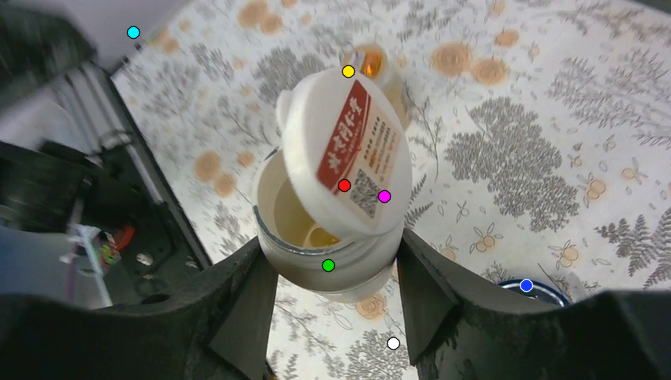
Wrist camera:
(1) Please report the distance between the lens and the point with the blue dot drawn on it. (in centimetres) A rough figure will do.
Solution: 26 cm
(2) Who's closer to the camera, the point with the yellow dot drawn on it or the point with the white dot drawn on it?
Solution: the point with the yellow dot drawn on it
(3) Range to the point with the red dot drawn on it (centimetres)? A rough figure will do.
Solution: 8 cm
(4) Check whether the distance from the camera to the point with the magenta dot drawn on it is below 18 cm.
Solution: yes
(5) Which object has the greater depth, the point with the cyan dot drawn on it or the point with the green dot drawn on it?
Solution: the point with the cyan dot drawn on it
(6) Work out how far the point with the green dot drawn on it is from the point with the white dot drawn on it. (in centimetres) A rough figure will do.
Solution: 23 cm
